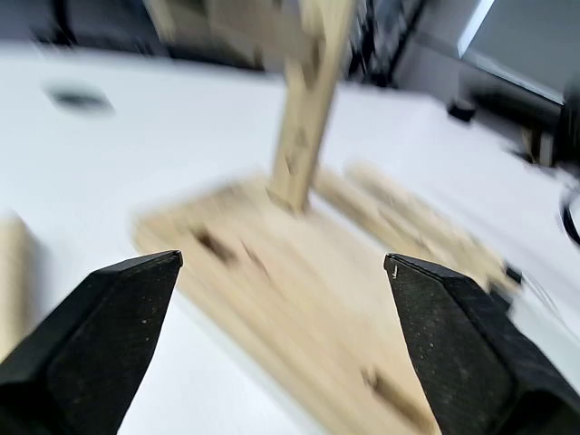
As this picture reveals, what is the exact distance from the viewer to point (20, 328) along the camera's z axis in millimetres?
128

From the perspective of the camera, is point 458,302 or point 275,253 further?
point 275,253

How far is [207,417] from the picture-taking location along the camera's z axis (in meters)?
0.14

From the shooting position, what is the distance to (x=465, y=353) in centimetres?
5.9

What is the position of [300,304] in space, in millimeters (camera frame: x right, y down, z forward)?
(7, 44, 180)

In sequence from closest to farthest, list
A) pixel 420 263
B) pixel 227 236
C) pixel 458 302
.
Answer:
pixel 458 302 → pixel 420 263 → pixel 227 236

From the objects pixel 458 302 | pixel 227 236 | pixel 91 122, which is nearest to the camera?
pixel 458 302

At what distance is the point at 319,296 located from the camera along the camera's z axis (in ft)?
0.62

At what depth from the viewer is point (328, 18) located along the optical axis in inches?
7.17

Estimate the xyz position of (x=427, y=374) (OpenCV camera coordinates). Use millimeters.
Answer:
(36, 36, 72)

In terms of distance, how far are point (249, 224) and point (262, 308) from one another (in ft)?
0.26

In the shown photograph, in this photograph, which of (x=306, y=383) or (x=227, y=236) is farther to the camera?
(x=227, y=236)

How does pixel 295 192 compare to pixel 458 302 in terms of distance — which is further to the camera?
pixel 295 192

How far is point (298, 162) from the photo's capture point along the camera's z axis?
0.24 meters

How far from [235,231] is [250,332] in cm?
8.0

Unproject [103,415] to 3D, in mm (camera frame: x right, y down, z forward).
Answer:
(-41, 39, 60)

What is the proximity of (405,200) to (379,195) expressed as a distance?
0.04m

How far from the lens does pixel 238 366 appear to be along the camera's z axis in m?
0.16

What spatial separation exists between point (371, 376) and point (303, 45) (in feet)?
0.69

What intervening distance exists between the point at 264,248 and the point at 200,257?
4.8cm

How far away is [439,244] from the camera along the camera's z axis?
1.025 ft

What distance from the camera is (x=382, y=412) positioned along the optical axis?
0.15 metres

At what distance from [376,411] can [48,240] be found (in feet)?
0.74
